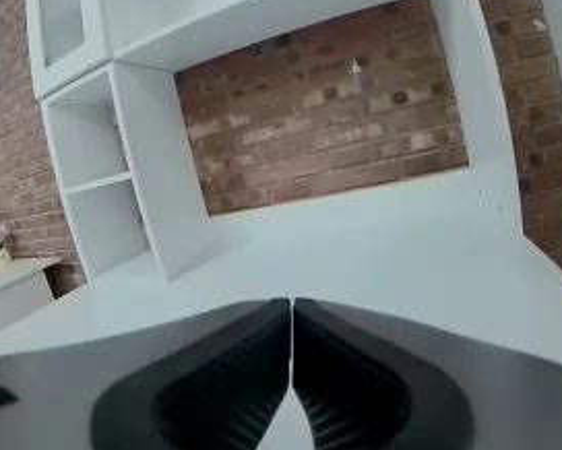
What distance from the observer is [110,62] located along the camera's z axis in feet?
1.825

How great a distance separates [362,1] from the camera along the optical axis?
20.90 inches

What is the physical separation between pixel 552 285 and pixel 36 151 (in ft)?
5.459

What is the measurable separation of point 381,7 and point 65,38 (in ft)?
2.571

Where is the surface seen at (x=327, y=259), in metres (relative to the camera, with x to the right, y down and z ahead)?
(0.089, 0.067, 0.603)

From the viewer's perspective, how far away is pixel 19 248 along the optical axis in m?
1.397

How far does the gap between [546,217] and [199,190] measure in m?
0.940

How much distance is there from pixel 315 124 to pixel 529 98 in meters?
0.563

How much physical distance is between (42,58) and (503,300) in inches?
40.69

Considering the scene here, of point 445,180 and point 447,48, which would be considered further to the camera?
point 445,180

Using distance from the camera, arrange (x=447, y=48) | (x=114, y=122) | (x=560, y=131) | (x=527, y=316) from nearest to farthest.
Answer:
(x=527, y=316), (x=447, y=48), (x=560, y=131), (x=114, y=122)

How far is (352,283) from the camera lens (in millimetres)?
489

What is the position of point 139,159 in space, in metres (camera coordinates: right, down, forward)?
(-0.306, -0.131, 0.630)

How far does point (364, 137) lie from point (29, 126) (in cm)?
138.2

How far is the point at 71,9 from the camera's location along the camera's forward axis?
0.539 metres

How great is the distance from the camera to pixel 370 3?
546mm

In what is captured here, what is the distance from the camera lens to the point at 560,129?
594 mm

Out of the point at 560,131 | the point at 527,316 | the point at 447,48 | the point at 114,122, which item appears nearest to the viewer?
the point at 527,316

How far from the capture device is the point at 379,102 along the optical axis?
2.327 ft

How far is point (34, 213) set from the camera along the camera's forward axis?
126.5 centimetres

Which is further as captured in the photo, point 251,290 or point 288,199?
point 288,199

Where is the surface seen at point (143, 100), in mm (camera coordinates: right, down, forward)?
(-322, -277, 648)

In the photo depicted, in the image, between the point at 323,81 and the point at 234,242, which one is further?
the point at 234,242
